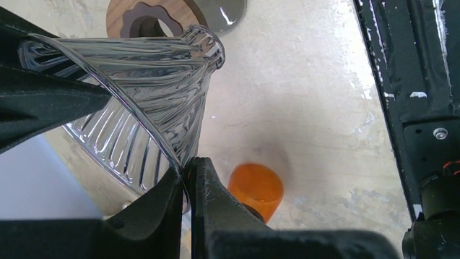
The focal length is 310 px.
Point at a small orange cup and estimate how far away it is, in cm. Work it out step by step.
Pixel: (255, 189)
Edges: (234, 168), (279, 204)
Size in the image = √((279 − 234)² + (204 − 168)²) = 58 px
True size ≈ 8.8 cm
Distance = focal length × true size / size in the image = 310 × 8.8 / 58 = 47.0 cm
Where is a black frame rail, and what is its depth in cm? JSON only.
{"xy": [435, 80], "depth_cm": 31.8}
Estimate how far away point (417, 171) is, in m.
0.376
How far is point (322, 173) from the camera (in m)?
0.450
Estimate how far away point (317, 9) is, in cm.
33.3
